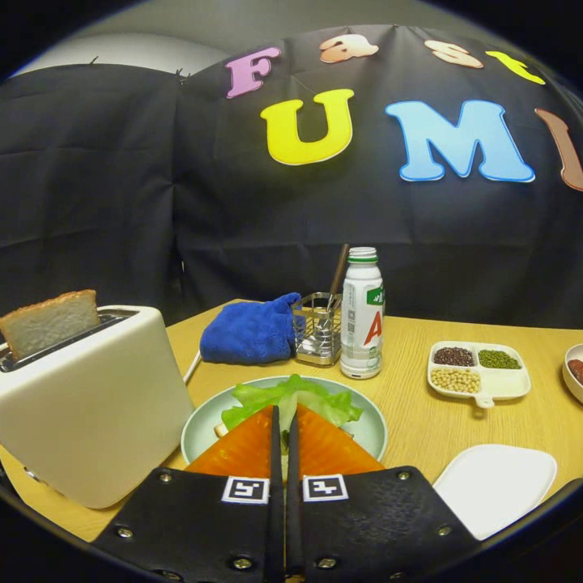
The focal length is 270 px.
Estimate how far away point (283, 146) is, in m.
0.674
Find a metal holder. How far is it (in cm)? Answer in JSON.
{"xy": [313, 349], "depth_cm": 42.3}
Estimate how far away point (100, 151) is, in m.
0.630
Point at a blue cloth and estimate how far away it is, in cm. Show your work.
Position in the image: (248, 337)
Edges: (201, 341), (292, 325)
Apparent size = √((292 - 201)² + (341 - 325)²) = 92 px
True size ≈ 15.8 cm
Depth = focal length × true size / apparent size = 270 × 15.8 / 92 = 46.4 cm
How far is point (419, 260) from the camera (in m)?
0.582
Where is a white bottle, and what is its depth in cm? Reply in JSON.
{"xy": [363, 284], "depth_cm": 32.7}
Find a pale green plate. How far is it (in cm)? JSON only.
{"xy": [367, 430], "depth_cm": 22.8}
